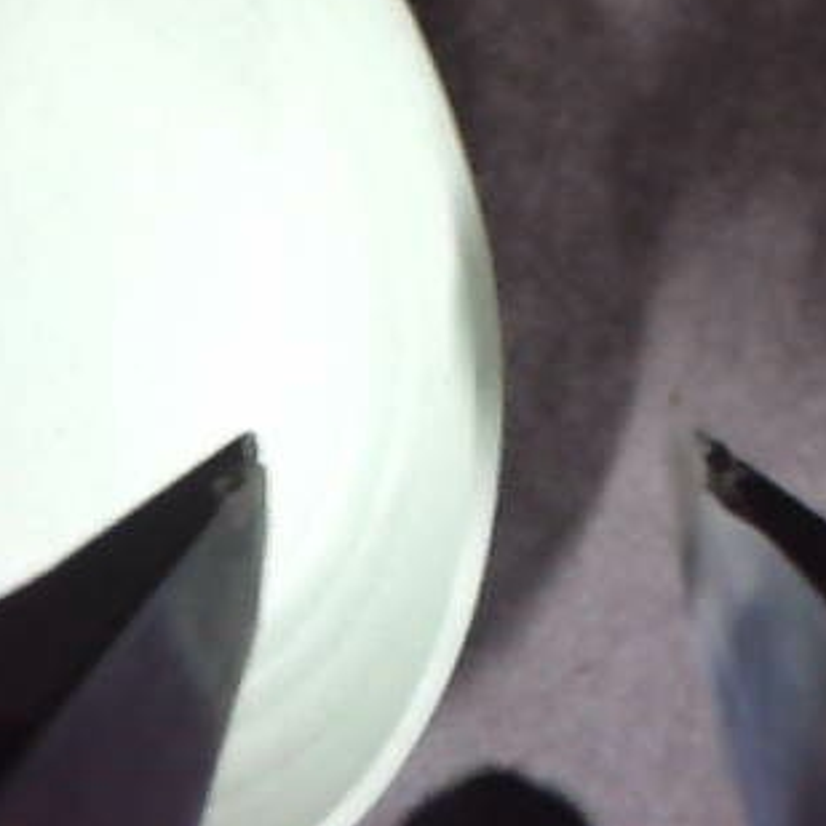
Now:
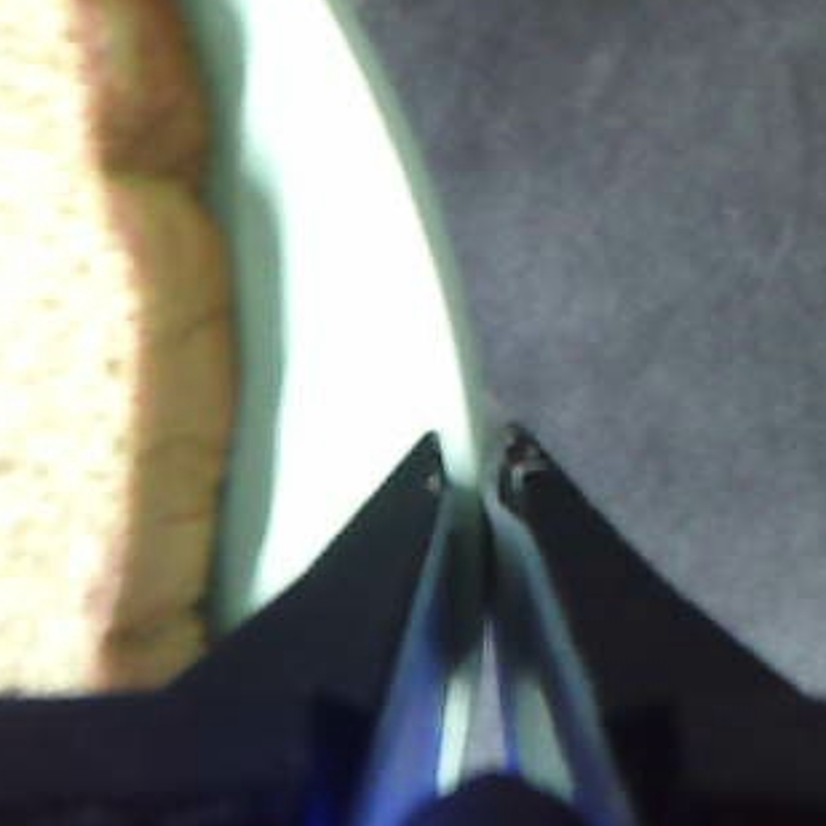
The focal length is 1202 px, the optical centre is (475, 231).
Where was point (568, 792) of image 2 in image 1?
on the gripper
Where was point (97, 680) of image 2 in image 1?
out of view
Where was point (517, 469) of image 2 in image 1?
on the gripper
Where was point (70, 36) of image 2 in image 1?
out of view
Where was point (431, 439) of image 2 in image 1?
on the gripper
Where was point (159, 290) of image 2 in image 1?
out of view
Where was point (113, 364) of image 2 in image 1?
out of view
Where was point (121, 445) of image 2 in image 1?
out of view
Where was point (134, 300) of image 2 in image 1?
out of view
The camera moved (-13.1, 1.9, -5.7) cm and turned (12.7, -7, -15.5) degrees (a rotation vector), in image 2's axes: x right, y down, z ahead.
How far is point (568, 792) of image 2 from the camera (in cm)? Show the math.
Same point in image 1: it moves with the camera, so can't triangulate
Depth by eye: about 8.5 cm
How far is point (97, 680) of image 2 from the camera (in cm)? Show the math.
Same point in image 1: out of view, so can't triangulate
Depth by eye: about 16.1 cm
